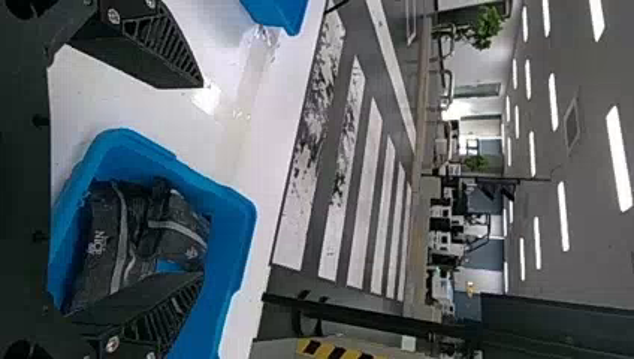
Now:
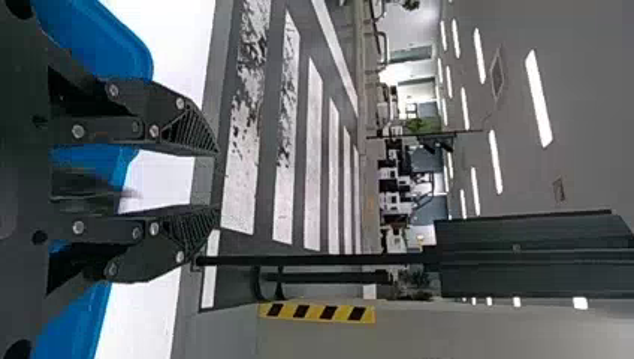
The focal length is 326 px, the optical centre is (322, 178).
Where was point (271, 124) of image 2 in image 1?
[329, 165]
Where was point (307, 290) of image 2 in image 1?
[345, 330]
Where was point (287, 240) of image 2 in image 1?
[332, 277]
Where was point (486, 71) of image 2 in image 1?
[560, 118]
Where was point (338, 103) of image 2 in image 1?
[395, 140]
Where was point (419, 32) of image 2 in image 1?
[488, 68]
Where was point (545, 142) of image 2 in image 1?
[623, 207]
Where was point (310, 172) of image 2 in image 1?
[361, 211]
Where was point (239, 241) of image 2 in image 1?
[287, 277]
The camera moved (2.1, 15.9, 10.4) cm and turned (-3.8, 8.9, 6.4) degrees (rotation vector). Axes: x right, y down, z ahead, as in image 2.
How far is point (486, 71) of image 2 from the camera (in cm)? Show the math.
In image 1: (560, 118)
Lens distortion: small
With the camera's turn undone = (560, 118) rotated by (3.8, -8.9, -6.4) degrees = (484, 80)
Disparity in y = 80 - 71 = 9 px, too small to triangulate
Depth: about 651.7 cm
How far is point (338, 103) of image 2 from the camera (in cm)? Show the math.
In image 1: (395, 140)
Lens distortion: small
With the camera's turn undone = (395, 140) rotated by (3.8, -8.9, -6.4) degrees = (338, 114)
Disparity in y = 114 - 103 = 11 px
Pixels from centre = 114 - 178 = -64 px
Depth = (focal length * move down - pixels from centre * move ahead) / disparity = (326 * 15.9 - (-64) * 10.4) / 11 = (5183.4 - (-665.6)) / 11 = 5849 / 11 = 531.7 cm
